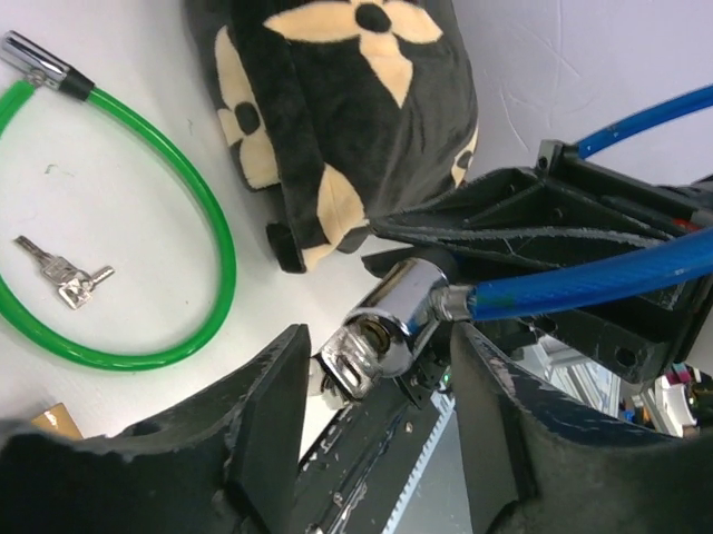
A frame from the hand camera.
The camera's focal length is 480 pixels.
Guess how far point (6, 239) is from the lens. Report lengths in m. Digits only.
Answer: 0.325
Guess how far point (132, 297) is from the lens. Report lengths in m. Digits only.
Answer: 0.372
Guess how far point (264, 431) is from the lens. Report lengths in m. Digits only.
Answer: 0.091
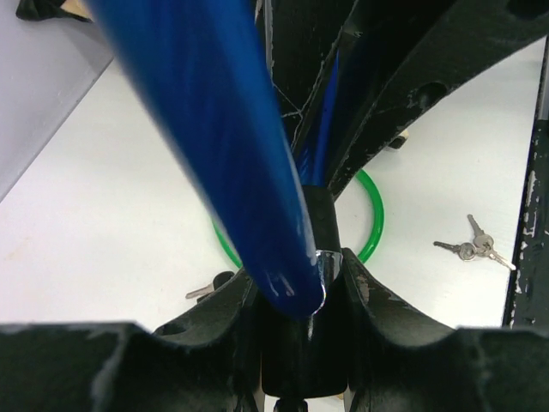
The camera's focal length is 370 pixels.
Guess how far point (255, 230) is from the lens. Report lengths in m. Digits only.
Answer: 0.061
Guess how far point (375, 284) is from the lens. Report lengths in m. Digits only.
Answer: 0.102
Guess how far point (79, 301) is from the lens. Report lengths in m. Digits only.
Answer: 0.480
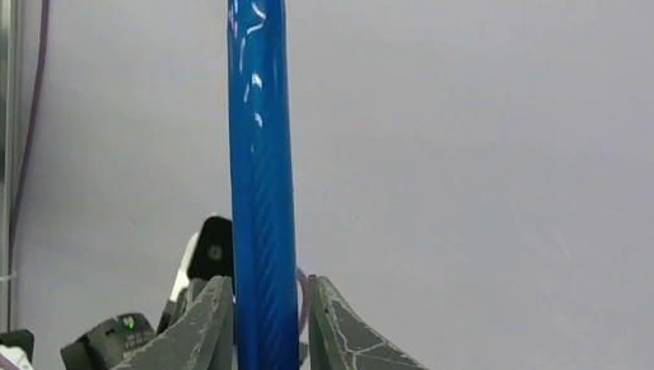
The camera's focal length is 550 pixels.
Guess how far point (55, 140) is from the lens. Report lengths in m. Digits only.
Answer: 0.669
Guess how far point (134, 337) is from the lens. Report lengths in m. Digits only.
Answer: 0.325
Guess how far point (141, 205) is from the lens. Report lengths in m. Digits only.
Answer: 0.672
